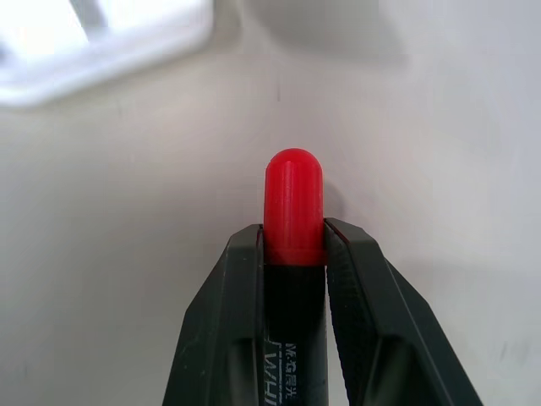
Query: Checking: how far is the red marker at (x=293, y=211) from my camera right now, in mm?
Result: Approximately 91 millimeters
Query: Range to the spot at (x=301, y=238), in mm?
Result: Approximately 89 millimeters
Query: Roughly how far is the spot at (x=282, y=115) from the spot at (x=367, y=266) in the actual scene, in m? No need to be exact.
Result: Approximately 0.08 meters
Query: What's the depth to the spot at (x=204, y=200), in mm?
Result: Approximately 114 millimeters
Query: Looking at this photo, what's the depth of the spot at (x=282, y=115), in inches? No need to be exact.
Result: Approximately 5 inches
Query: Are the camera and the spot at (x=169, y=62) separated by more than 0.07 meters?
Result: Yes
